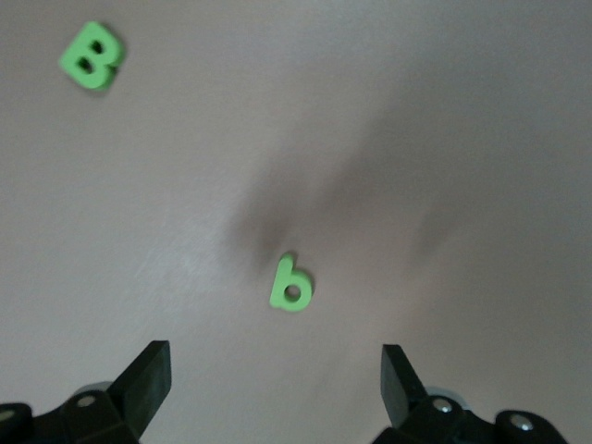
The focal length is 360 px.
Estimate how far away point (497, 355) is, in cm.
23.2
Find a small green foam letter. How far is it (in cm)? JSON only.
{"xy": [91, 59], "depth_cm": 19.4}
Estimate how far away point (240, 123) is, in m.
0.207
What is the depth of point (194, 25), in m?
0.197
